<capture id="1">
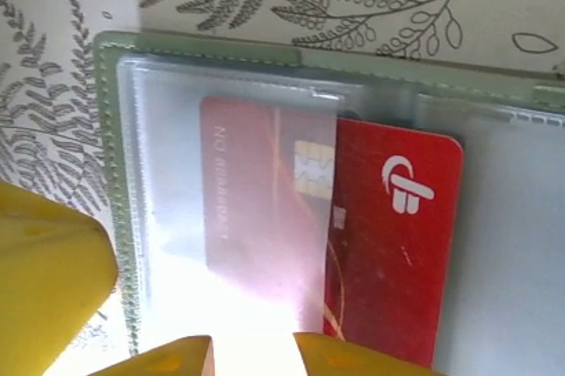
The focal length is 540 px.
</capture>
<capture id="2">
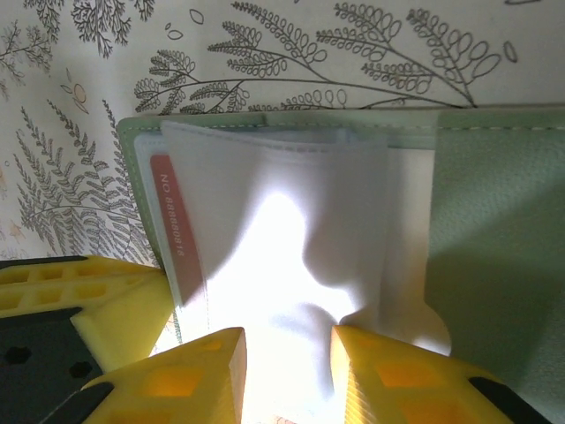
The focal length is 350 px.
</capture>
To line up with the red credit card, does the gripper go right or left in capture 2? Left.
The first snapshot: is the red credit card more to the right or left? Right.
